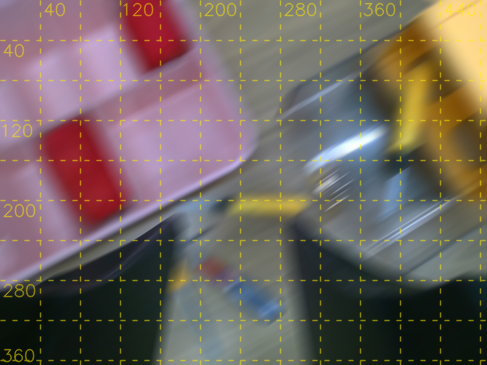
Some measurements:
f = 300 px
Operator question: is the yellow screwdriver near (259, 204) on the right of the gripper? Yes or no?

Yes.

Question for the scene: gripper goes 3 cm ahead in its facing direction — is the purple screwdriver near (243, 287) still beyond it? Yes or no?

Yes.

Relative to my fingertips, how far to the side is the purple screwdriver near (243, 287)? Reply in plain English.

Roughly 0.5 cm right.

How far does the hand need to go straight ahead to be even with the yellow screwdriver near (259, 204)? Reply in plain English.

It's 11.6 cm.

